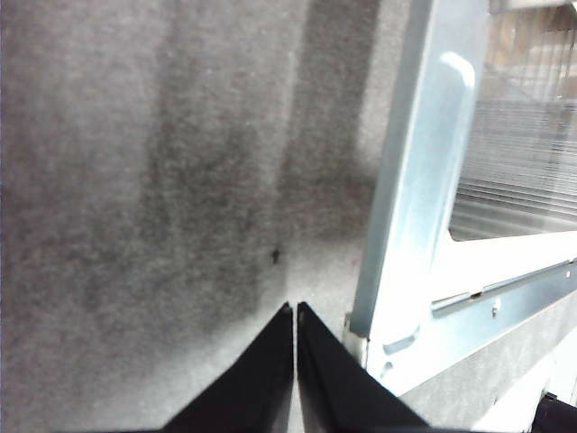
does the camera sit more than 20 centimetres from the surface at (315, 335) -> No
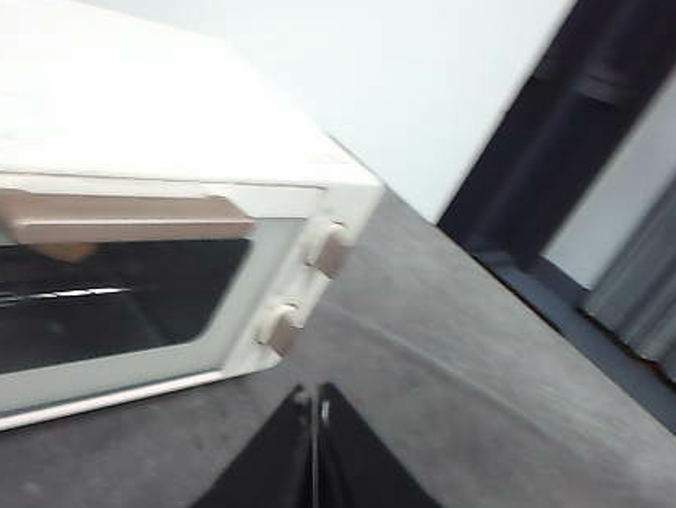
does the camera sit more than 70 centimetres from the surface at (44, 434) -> No
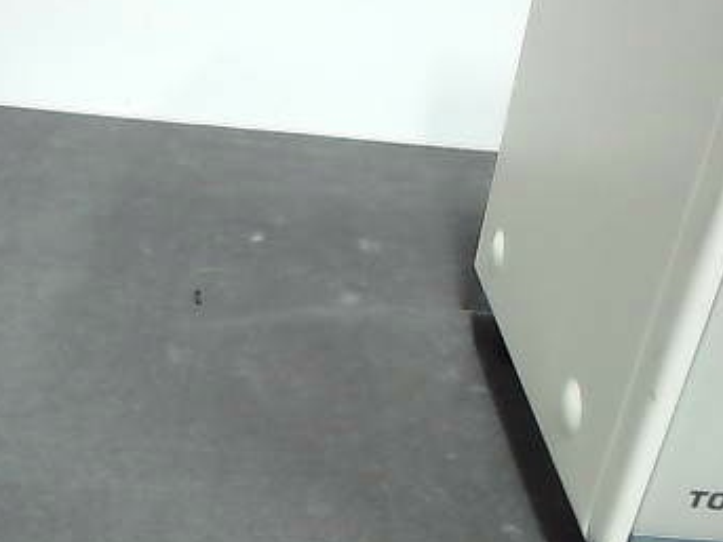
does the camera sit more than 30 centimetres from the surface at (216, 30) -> Yes
